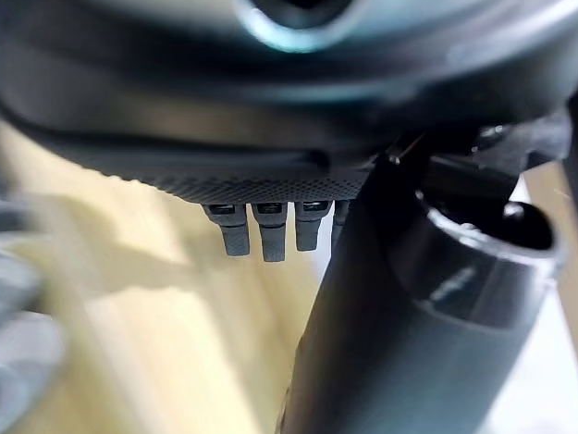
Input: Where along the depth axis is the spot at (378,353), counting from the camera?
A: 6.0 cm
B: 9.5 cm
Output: A
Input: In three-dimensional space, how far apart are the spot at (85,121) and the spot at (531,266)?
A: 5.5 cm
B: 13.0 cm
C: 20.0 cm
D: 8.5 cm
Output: D
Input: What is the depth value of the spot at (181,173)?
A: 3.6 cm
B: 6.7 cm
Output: B
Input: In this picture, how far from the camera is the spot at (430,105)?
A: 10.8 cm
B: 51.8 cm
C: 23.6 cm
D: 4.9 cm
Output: D
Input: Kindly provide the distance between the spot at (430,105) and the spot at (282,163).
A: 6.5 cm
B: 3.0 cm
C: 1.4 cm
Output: B
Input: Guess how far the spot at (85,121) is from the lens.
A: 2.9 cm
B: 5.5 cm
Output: B
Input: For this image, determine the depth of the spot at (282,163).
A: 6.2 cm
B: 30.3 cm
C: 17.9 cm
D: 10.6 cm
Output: A
